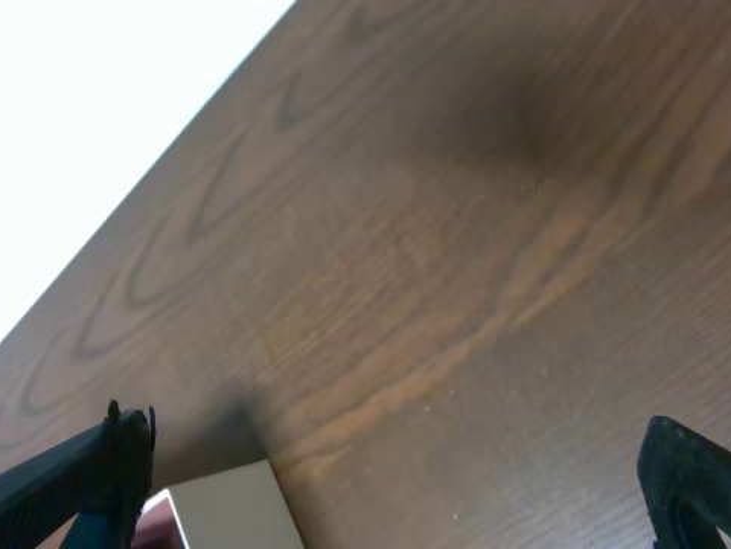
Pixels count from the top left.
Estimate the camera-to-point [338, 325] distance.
Depth: 36.9 cm.

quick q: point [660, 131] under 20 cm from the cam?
Nope

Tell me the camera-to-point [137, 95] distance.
Approximately 44.3 cm.

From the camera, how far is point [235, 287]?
It's about 43.0 cm away.

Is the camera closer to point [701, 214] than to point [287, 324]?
Yep

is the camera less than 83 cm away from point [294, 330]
Yep

